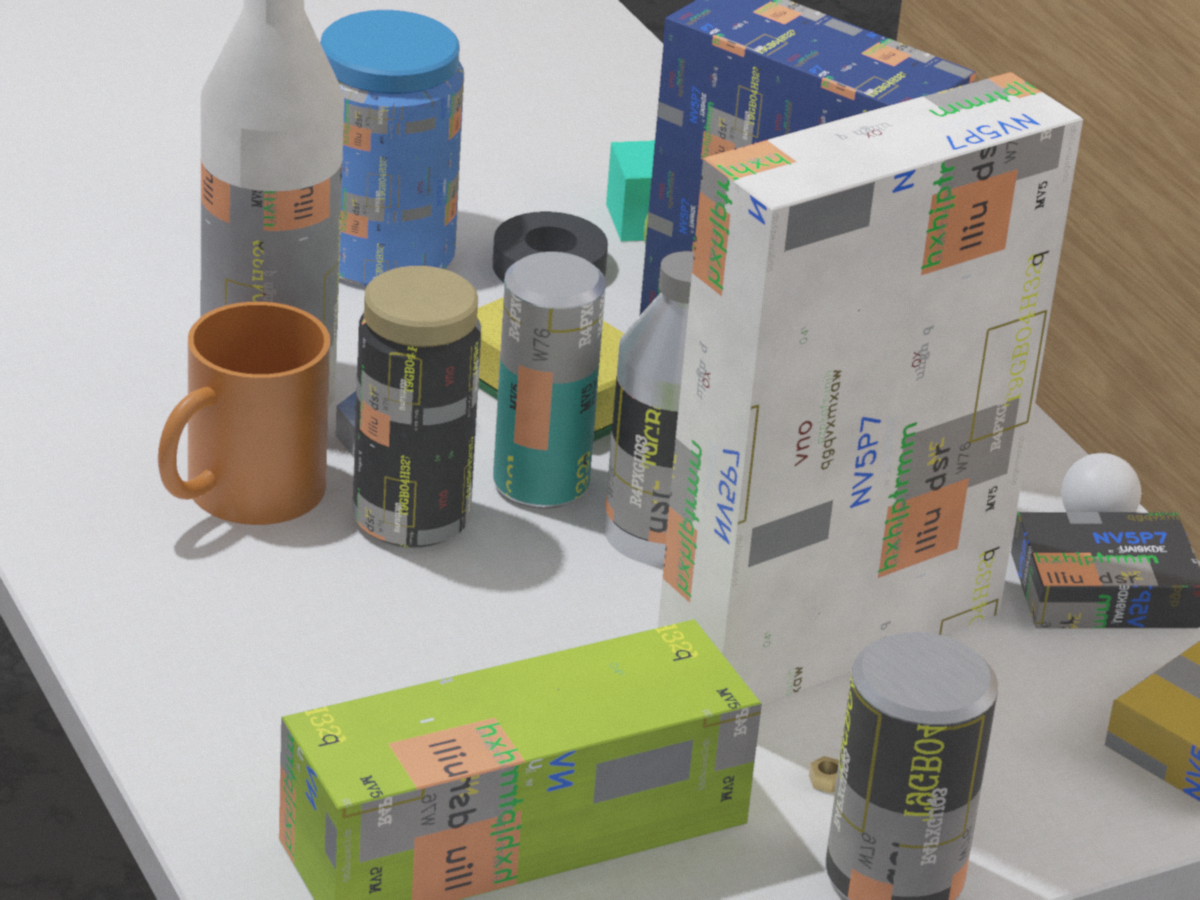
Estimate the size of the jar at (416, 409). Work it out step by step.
Real span ≈ 14.9 cm
Edges: (411, 547), (422, 266)
Span in the image = √((422 − 411)² + (547 − 266)²) = 281 px
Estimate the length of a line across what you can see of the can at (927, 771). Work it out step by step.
Real span ≈ 6.5 cm
Edges: (839, 759), (982, 779)
Span in the image = √((982 − 839)² + (779 − 759)²) = 144 px
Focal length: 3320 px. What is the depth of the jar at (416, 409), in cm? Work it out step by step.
Distance = focal length × real span ÷ span in the image = 3320 × 14.9 ÷ 281 = 176.0 cm
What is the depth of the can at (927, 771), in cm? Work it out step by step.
Distance = focal length × real span ÷ span in the image = 3320 × 6.5 ÷ 144 = 149.9 cm
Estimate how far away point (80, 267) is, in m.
1.96
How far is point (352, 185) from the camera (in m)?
1.93
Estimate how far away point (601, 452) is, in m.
1.84
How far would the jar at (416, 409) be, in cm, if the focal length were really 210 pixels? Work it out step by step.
Distance = focal length × real span ÷ span in the image = 210 × 14.9 ÷ 281 = 11.1 cm
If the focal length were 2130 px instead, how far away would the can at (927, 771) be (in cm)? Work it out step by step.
Distance = focal length × real span ÷ span in the image = 2130 × 6.5 ÷ 144 = 96.1 cm
